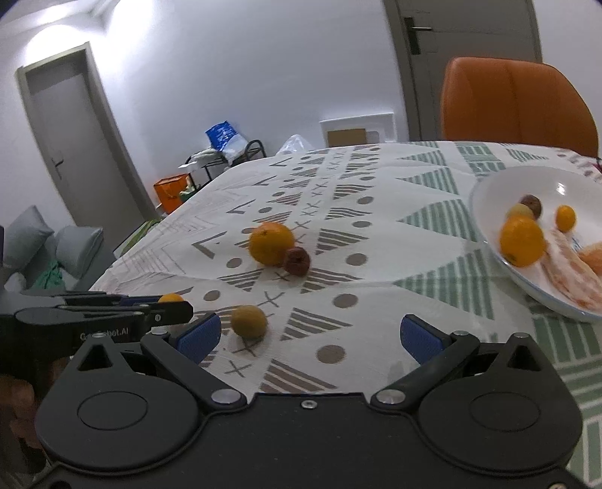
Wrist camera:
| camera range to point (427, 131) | 143cm. |
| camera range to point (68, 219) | 170cm. |
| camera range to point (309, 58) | 139cm. |
